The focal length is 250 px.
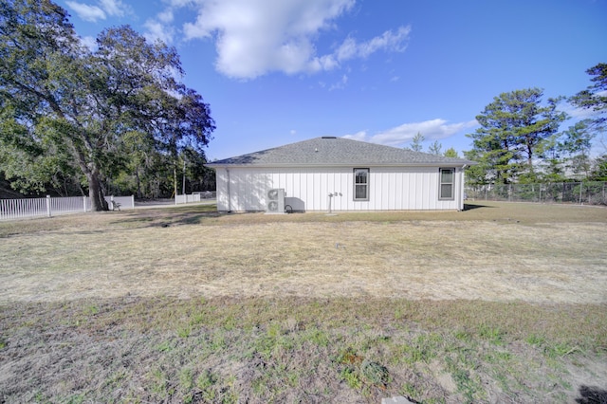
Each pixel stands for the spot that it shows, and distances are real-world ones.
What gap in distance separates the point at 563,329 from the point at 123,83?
17562 millimetres

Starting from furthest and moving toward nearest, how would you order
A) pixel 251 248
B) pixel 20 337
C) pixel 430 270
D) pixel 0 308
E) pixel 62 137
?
pixel 62 137 > pixel 251 248 > pixel 430 270 > pixel 0 308 > pixel 20 337

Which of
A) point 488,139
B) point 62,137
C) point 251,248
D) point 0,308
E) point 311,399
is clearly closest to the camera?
point 311,399

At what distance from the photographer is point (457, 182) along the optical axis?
1259 centimetres

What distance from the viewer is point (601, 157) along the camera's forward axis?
1994cm

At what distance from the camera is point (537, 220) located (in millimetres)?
9406

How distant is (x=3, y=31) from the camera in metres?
10.8

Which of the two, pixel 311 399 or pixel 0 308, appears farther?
pixel 0 308

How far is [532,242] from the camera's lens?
5.92 metres

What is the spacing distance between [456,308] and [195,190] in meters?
48.2

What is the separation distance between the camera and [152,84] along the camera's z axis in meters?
13.4

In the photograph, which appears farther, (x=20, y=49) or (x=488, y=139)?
(x=488, y=139)

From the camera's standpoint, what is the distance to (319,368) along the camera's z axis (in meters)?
1.77

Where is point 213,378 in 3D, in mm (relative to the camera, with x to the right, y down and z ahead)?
(-607, 1198, 1676)

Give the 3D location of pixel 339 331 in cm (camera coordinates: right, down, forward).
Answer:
(32, 116, 221)

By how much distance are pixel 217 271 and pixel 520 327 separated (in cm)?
377

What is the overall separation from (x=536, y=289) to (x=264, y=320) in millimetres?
3464

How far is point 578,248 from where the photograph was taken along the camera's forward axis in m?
5.29

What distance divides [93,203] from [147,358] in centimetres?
1722

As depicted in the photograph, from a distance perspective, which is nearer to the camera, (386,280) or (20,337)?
(20,337)

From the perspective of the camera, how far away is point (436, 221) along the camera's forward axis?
9.32 m

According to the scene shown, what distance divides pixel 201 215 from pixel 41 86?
915 centimetres

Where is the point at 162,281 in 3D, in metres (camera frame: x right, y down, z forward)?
(-2.02, 1.13, 3.54)
